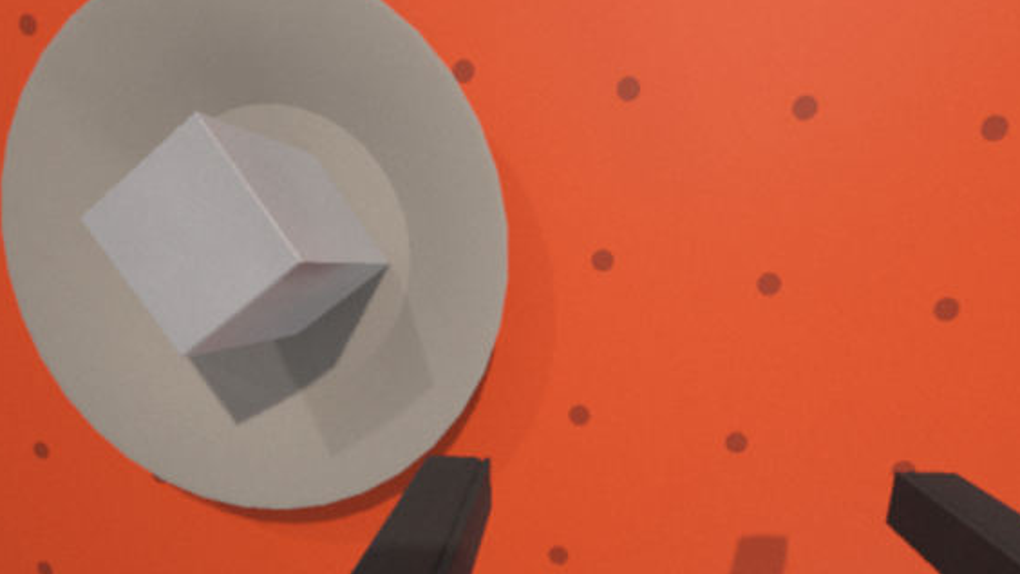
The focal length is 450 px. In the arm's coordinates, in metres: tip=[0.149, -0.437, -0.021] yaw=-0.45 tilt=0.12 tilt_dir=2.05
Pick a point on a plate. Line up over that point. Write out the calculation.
Plate: pixel (375, 149)
Where the gripper would land: (663, 409)
Offset right in the image ≈ -0.100 m
Offset up in the image ≈ 0.086 m
Image right, in the arm's axes = (cos(yaw), sin(yaw)) = (cos(-0.45), sin(-0.45)) = (0.900, -0.435)
Image up, in the arm's axes = (-sin(yaw), cos(yaw)) = (0.435, 0.900)
Move = offset right × image right + offset up × image up = -0.100 × (0.900, -0.435) + 0.086 × (0.435, 0.900) = (-0.053, 0.121) m
New position = tip + move = (0.149, -0.437) + (-0.053, 0.121) = (0.096, -0.316) m
Distance to move = √((-0.053)² + 0.121²) = 0.132 m
Already lined up (within 0.02 m)? 0.132 ≥ 0.02, so no
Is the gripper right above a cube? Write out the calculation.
Cube: pixel (232, 238)
Where the gripper would land: (663, 409)
Offset right in the image ≈ -0.116 m
Offset up in the image ≈ 0.053 m
Image right, in the arm's axes = (cos(yaw), sin(yaw)) = (cos(-0.45), sin(-0.45)) = (0.900, -0.435)
Image up, in the arm's axes = (-sin(yaw), cos(yaw)) = (0.435, 0.900)
Move = offset right × image right + offset up × image up = -0.116 × (0.900, -0.435) + 0.053 × (0.435, 0.900) = (-0.081, 0.098) m
New position = tip + move = (0.149, -0.437) + (-0.081, 0.098) = (0.068, -0.339) m
Distance to move = √((-0.081)² + 0.098²) = 0.127 m
Lined up (within 0.02 m)? 0.127 ≥ 0.02, so no
